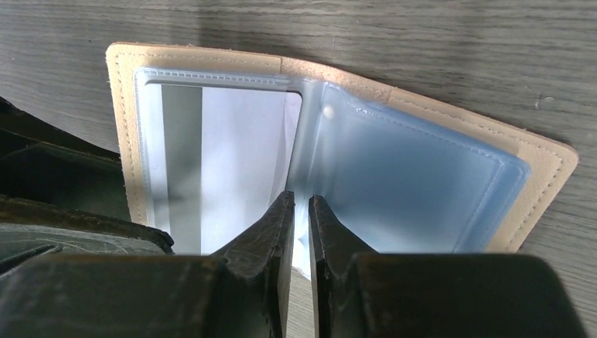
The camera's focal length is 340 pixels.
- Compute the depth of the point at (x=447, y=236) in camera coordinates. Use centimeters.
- The depth is 12.0 centimeters.
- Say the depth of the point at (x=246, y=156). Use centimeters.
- Close to 12.9 centimeters.
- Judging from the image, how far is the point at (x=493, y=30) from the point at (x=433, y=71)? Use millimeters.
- I get 20 millimeters.
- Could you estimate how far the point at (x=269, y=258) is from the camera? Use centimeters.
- Estimated at 7.6 centimeters.
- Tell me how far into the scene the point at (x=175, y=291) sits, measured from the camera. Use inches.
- Looks like 1.3 inches.
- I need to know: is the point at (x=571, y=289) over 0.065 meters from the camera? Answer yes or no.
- yes
